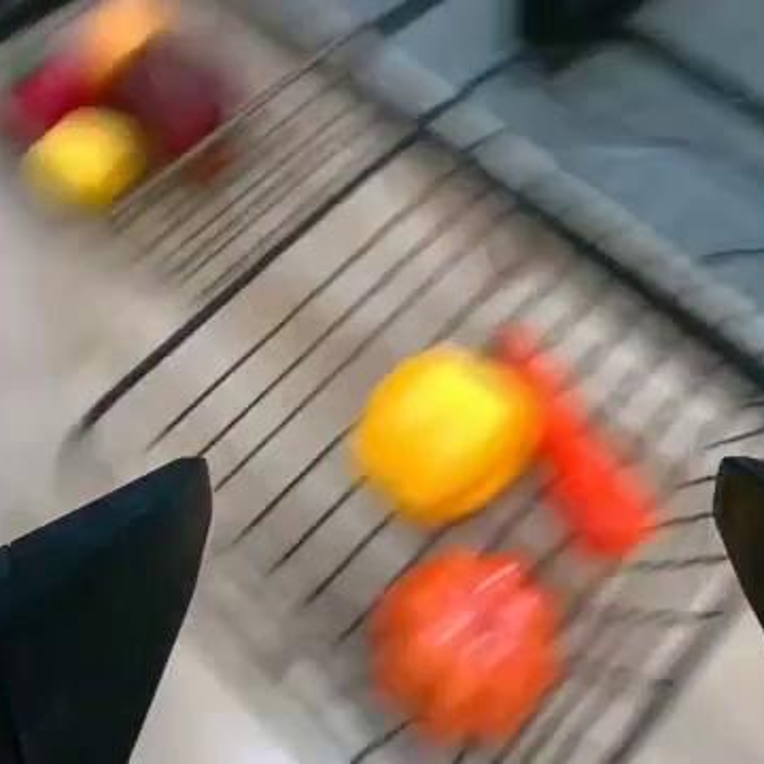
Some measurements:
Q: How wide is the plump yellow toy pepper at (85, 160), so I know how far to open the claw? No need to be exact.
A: 8cm
